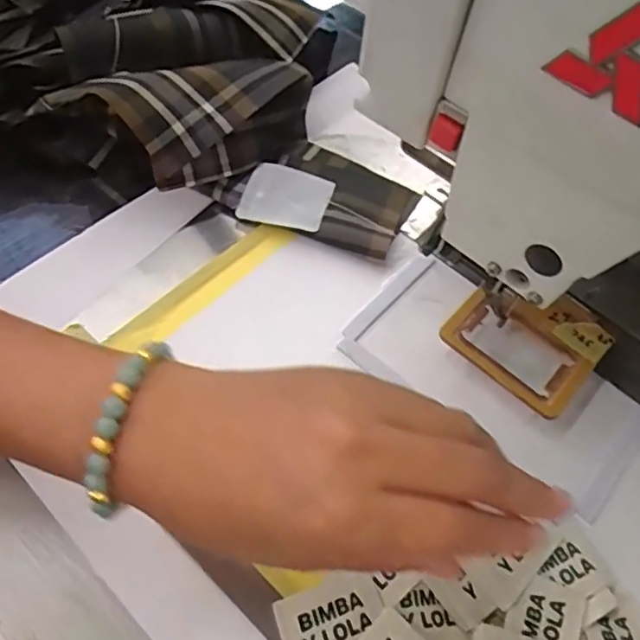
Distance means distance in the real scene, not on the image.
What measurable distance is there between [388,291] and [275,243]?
0.08 meters

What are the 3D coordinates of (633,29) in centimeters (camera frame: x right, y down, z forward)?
(9.6, -8.9, 18.1)

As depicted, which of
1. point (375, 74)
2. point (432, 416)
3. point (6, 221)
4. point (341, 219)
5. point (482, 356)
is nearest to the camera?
point (432, 416)

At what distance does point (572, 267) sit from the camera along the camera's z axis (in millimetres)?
259

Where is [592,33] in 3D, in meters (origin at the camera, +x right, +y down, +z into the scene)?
(0.087, -0.092, 0.189)

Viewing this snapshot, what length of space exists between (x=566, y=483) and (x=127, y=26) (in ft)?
1.34

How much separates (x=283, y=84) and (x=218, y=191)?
0.310 ft

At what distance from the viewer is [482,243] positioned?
28.8 centimetres

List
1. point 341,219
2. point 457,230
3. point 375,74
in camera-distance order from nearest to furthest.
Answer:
1. point 375,74
2. point 457,230
3. point 341,219

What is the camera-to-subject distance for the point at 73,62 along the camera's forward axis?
0.40 metres

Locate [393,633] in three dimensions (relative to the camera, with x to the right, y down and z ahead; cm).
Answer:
(3.3, 14.1, 26.5)

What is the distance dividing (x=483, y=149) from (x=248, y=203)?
18.9cm

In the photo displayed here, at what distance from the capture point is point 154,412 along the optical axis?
0.680 ft

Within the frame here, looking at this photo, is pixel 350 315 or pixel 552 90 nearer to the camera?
pixel 552 90

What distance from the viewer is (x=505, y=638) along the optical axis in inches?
10.44

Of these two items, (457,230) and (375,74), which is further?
(457,230)

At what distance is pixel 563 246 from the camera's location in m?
0.26

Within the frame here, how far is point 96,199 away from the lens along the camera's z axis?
457 mm

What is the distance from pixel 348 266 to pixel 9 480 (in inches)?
9.23

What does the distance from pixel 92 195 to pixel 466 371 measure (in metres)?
0.31

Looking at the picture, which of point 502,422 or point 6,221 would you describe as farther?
point 6,221

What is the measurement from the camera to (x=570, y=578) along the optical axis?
29.0cm

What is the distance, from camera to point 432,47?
0.801ft
